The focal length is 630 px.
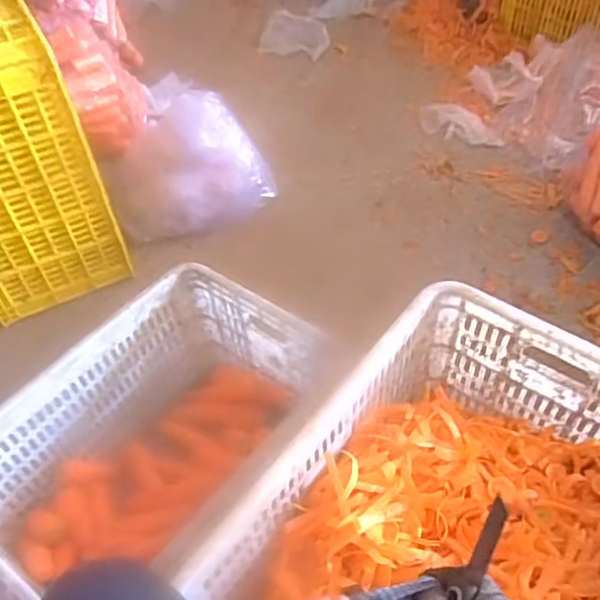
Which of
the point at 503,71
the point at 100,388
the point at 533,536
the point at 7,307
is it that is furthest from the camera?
the point at 503,71

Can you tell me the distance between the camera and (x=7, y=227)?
48.88 inches

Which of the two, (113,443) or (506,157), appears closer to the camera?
(113,443)

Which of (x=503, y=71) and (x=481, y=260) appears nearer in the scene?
(x=481, y=260)

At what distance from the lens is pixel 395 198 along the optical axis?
1.617m

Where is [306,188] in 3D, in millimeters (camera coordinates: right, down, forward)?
(18, -273, 1642)

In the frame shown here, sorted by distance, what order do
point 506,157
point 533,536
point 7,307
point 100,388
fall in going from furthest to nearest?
1. point 506,157
2. point 7,307
3. point 100,388
4. point 533,536

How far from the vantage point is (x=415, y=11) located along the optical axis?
2.219 metres

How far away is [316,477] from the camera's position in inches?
32.63

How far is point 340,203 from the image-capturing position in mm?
1609

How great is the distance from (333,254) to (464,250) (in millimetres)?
303

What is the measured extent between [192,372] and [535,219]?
3.005 ft

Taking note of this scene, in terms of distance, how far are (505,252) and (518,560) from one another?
2.773 feet

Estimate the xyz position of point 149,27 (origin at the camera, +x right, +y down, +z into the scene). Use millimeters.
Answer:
(-510, -910, 2315)

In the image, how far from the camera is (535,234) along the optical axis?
1.505m

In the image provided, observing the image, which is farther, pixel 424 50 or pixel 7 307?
pixel 424 50

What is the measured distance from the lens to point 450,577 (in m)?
0.498

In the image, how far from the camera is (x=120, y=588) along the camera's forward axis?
0.540 m

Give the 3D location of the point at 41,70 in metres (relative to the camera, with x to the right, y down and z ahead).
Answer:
(-0.425, -0.371, 1.117)

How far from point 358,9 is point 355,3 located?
0.026 metres

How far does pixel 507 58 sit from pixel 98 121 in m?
1.202

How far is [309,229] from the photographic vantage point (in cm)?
155.8

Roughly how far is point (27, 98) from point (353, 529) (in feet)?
2.923
